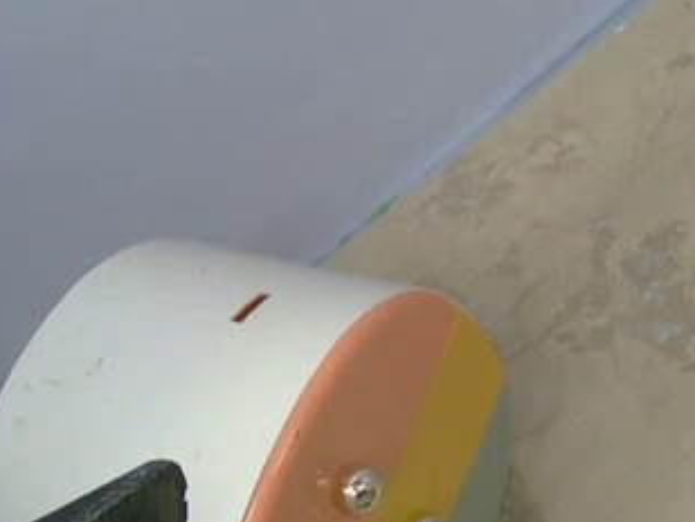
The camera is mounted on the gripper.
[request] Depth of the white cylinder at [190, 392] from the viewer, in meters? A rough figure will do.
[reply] 0.39m
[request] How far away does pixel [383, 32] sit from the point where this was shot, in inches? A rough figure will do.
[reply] 26in
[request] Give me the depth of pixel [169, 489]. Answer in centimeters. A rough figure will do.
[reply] 15cm
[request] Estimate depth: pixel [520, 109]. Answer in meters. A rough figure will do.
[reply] 0.73m
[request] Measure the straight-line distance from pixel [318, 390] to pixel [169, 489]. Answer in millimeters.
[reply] 222mm
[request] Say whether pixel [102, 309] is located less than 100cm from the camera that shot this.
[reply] yes
